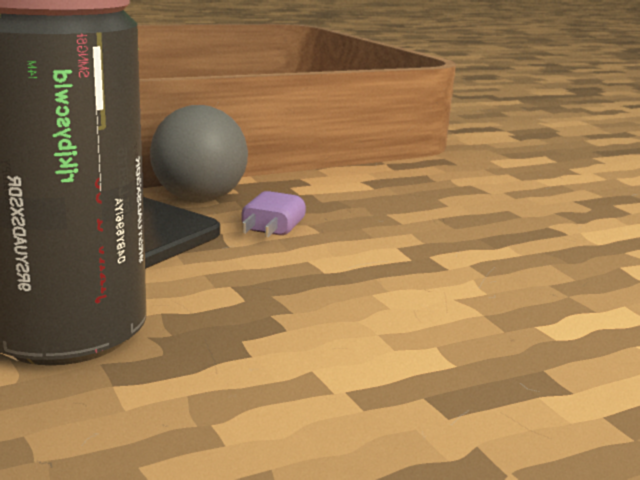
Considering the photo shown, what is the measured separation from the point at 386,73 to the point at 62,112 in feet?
1.077

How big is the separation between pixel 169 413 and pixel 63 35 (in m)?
0.127

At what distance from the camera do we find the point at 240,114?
49.2 centimetres

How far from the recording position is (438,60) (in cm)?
60.3

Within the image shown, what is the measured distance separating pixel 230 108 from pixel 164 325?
0.685ft

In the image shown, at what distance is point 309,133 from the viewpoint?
0.523 metres

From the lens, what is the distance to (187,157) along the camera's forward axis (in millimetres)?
424

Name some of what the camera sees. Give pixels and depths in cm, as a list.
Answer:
- ball (199, 153): 42.4 cm

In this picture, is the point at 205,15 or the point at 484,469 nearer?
the point at 484,469

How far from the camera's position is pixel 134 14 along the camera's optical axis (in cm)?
136.5

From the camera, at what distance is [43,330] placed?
10.65 inches

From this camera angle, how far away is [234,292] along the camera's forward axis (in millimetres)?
348

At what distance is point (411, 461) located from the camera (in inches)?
9.55

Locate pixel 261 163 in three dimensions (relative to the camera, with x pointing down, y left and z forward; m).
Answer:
(-0.051, 0.039, 0.513)

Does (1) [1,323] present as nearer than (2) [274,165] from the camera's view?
Yes

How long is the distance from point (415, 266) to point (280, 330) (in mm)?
98

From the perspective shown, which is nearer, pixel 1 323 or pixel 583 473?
pixel 583 473

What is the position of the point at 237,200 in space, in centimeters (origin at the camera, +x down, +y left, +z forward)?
(-2.4, 5.0, 46.5)
